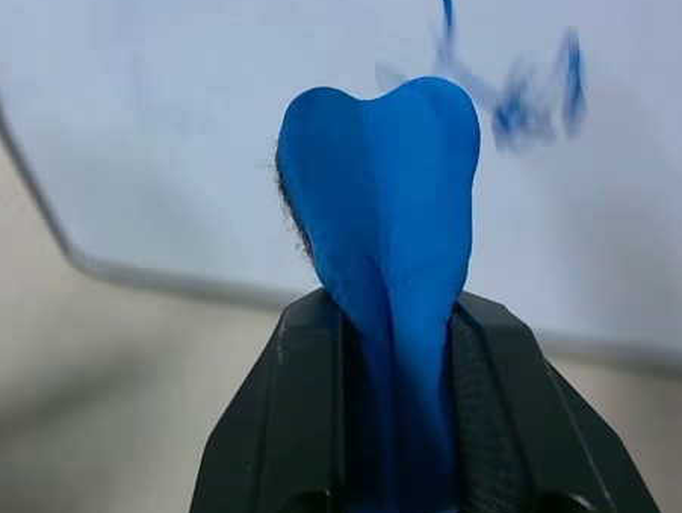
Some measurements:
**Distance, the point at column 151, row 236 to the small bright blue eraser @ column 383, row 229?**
I'd say 16.6 centimeters.

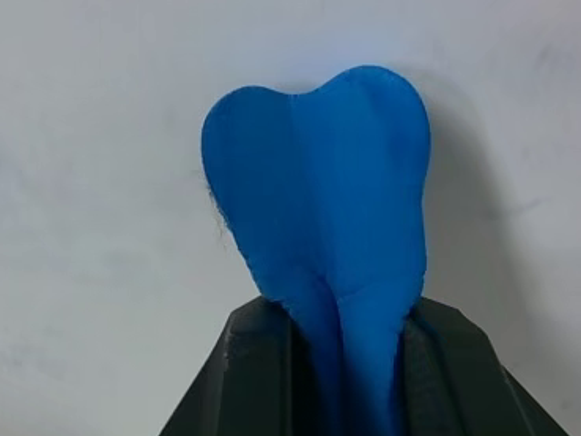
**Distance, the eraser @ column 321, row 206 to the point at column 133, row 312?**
I'd say 6.2 centimeters.

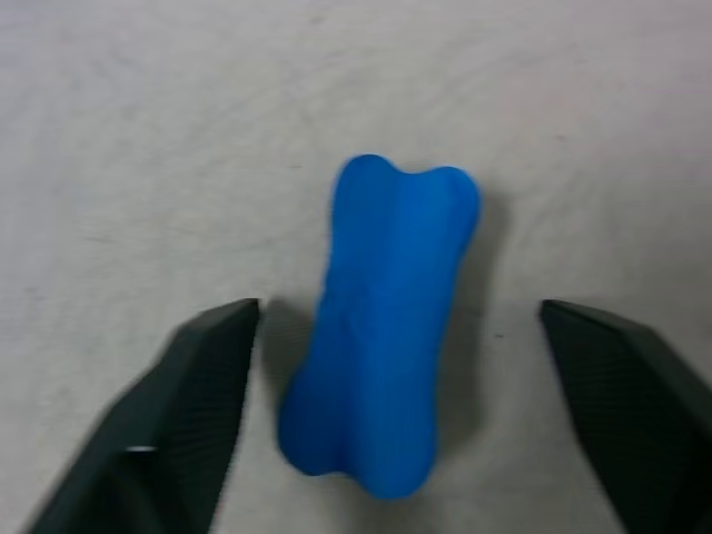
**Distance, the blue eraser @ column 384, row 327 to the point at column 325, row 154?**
I'd say 5.5 centimeters.

